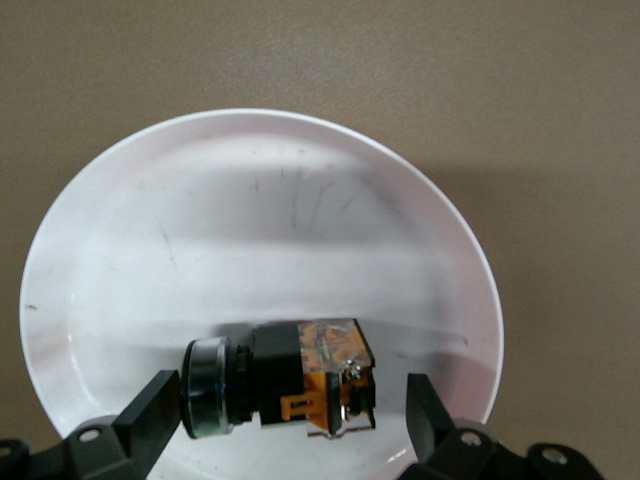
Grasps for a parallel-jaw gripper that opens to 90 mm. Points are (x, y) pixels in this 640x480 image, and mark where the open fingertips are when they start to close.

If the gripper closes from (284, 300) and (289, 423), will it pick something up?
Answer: Yes

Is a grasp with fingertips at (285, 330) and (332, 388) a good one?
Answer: No

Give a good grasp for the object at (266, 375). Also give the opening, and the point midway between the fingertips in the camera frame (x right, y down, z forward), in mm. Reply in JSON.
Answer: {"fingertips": [[180, 338], [389, 393]], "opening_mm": 88, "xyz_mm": [-15, 51, 157]}

